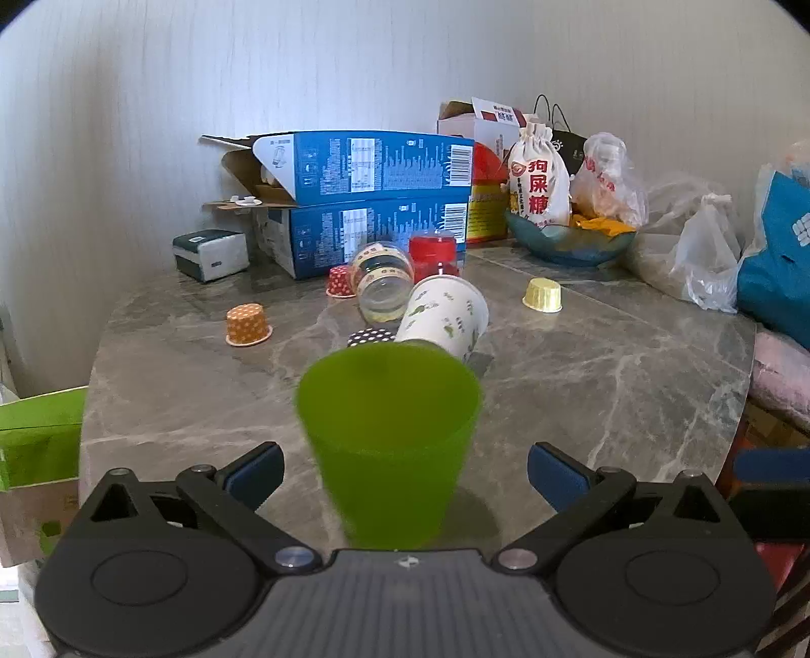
Teleop here, how wide is the green plastic cup so I can set the jaws? I need it in cm. Roughly is fine.
7
Range to the bowl at (563, 245)? I need it in cm. Roughly is fine.
56
